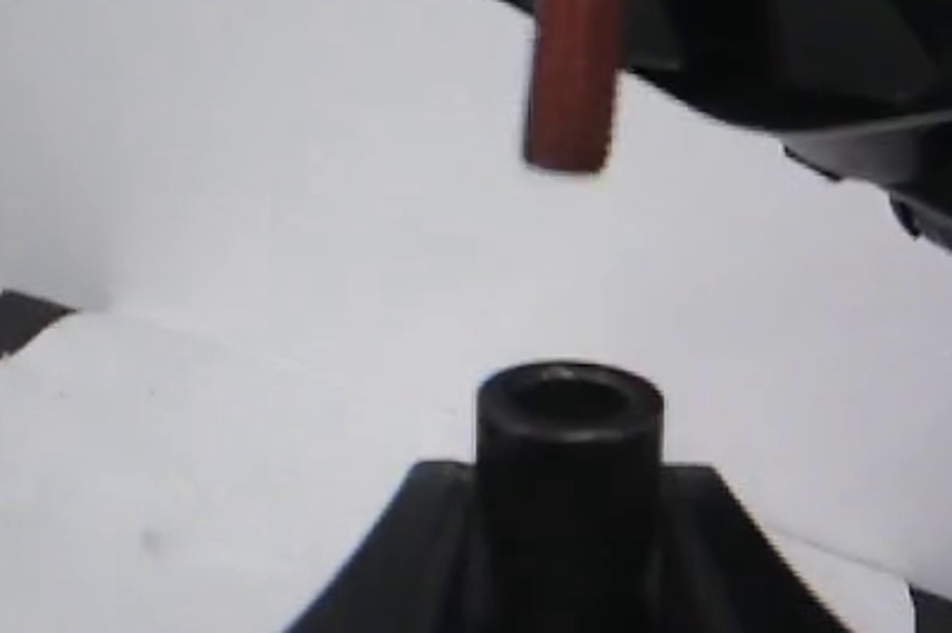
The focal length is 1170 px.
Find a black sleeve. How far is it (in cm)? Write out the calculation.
Position in the image: (567, 534)
Endpoints: (484, 562), (650, 562)
Span in pixels = 650 - 484 = 166 px
Real span: about 1.5 cm
Distance from the camera = focal length * real span / span in pixels = 1170 * 1.5 / 166 = 10.6 cm
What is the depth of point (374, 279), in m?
0.758
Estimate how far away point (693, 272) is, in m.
0.697
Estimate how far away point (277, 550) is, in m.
0.629
